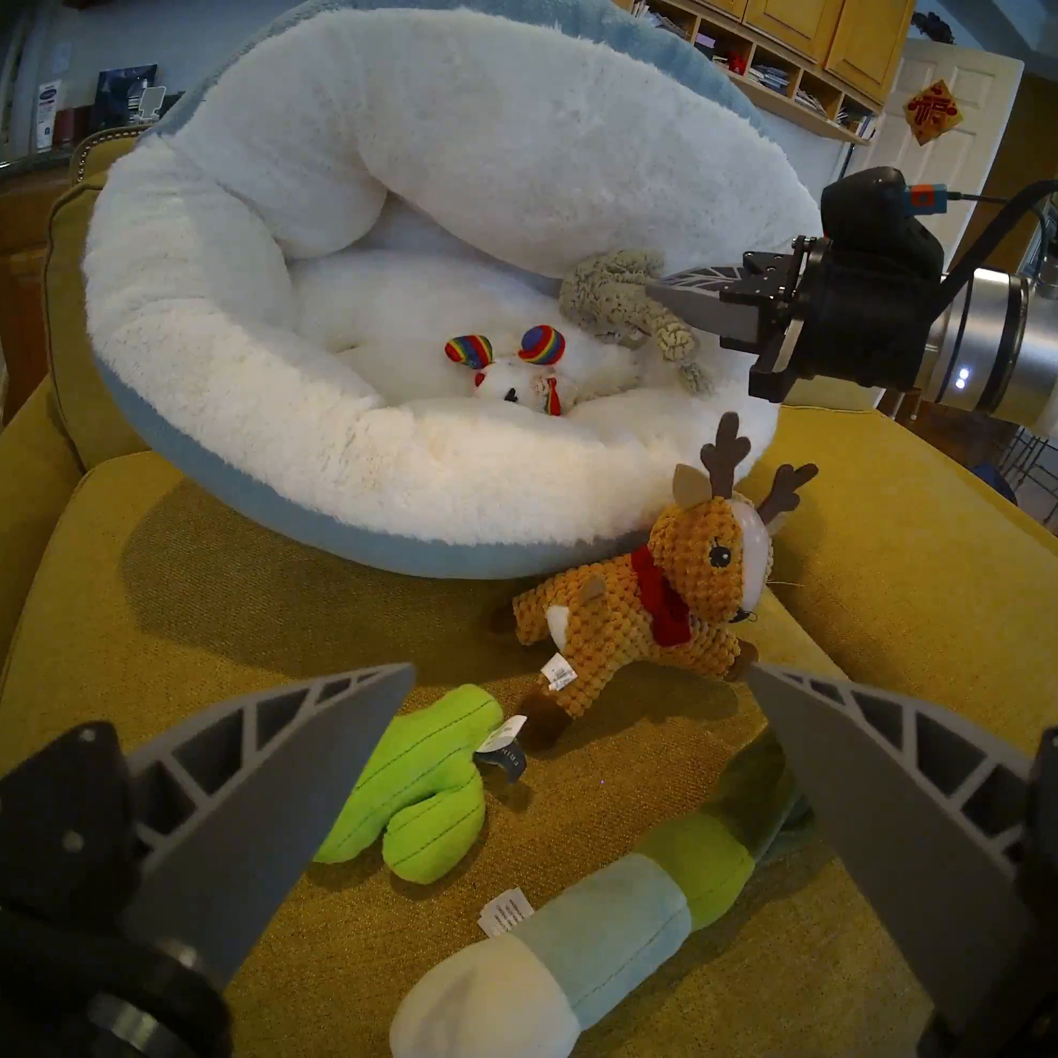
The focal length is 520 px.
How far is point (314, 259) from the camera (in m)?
0.387
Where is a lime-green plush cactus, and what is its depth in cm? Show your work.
Location: (417, 791)
Endpoints: (386, 863), (484, 690)
Apparent span = sqrt((484 - 386)**2 + (863 - 690)**2) = 199 px
Actual span ~ 8.7 cm
Depth = focal length * actual span / apparent span = 520 * 8.7 / 199 = 22.7 cm
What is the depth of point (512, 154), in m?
0.279
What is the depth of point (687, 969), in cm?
19.2
